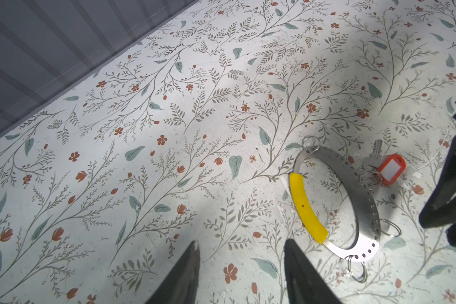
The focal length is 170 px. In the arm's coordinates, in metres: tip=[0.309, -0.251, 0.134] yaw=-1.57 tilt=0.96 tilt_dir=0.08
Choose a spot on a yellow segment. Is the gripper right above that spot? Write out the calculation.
Yellow segment: at (306, 207)
Where the gripper would land: (251, 249)
Offset right in the image ≈ 0.070 m
Offset up in the image ≈ 0.042 m
Image right, in the arm's axes = (cos(yaw), sin(yaw)) = (cos(-1.57), sin(-1.57)) = (0.001, -1.000)
Image up, in the arm's axes = (-sin(yaw), cos(yaw)) = (1.000, 0.001)
Move = offset right × image right + offset up × image up = 0.070 × (0.001, -1.000) + 0.042 × (1.000, 0.001) = (0.042, -0.070) m
Target = tip + move = (0.309, -0.251) + (0.042, -0.070) = (0.351, -0.321) m
Length of the move = √(0.042² + (-0.070)²) = 0.082 m
Lined up (within 0.02 m)? 0.082 ≥ 0.02, so no
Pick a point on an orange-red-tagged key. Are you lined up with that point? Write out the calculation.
Orange-red-tagged key: at (390, 169)
Where the gripper would land: (251, 249)
Offset right in the image ≈ 0.181 m
Offset up in the image ≈ 0.082 m
Image right, in the arm's axes = (cos(yaw), sin(yaw)) = (cos(-1.57), sin(-1.57)) = (0.001, -1.000)
Image up, in the arm's axes = (-sin(yaw), cos(yaw)) = (1.000, 0.001)
Move = offset right × image right + offset up × image up = 0.181 × (0.001, -1.000) + 0.082 × (1.000, 0.001) = (0.082, -0.181) m
Target = tip + move = (0.309, -0.251) + (0.082, -0.181) = (0.391, -0.432) m
Length of the move = √(0.082² + (-0.181)²) = 0.199 m
Lined up (within 0.02 m)? 0.199 ≥ 0.02, so no
